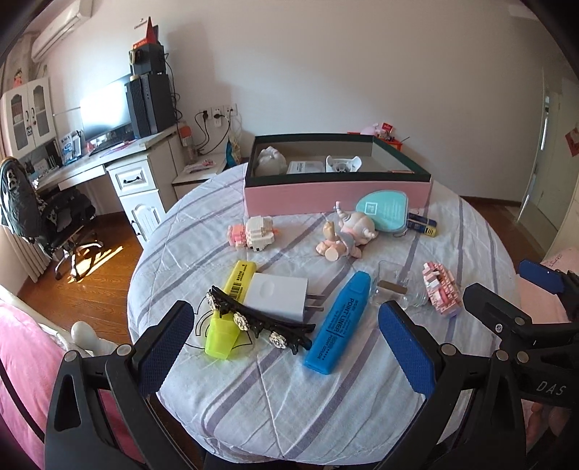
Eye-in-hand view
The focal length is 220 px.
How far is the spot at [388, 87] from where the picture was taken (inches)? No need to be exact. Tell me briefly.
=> 45 inches, roughly.
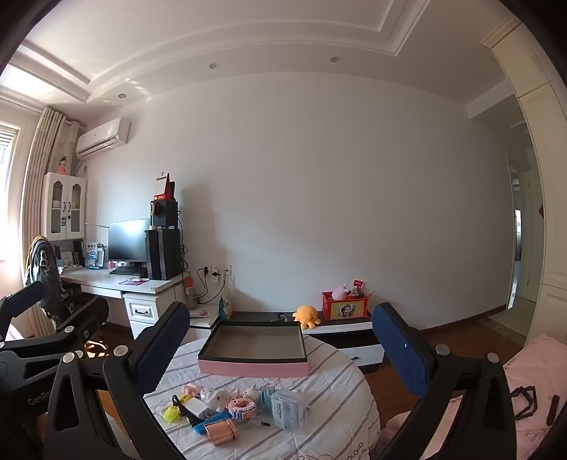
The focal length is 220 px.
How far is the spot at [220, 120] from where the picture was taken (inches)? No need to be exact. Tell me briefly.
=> 66 inches, roughly.
